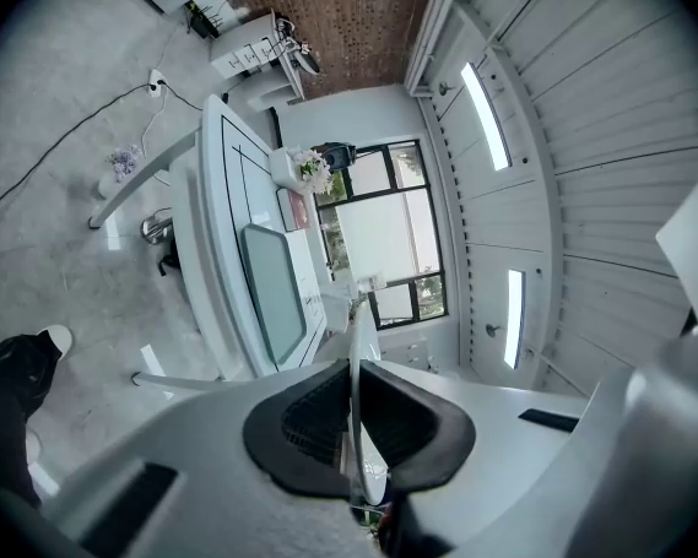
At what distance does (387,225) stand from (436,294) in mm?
1731

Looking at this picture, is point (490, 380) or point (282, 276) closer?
point (282, 276)

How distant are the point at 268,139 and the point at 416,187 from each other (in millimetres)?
2749

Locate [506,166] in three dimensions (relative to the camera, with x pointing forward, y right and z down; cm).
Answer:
(121.4, 145.7, -102.9)

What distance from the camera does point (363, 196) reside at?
317.5 cm

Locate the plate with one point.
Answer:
(355,364)

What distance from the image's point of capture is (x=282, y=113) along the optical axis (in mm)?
2607

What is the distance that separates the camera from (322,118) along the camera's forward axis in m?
2.640

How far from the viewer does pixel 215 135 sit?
28.6cm

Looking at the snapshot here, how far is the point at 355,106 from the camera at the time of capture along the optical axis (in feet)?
8.409

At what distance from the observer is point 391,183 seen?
3.121 m

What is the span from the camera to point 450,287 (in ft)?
10.886

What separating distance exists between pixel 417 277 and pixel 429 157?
227.8 cm

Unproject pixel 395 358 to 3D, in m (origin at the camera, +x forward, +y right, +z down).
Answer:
(3.064, 0.809, 1.406)

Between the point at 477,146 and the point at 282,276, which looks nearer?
the point at 282,276

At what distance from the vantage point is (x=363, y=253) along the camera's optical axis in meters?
3.439

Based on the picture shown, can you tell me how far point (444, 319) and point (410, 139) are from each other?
3587 millimetres

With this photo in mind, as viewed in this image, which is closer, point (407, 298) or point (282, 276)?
point (282, 276)
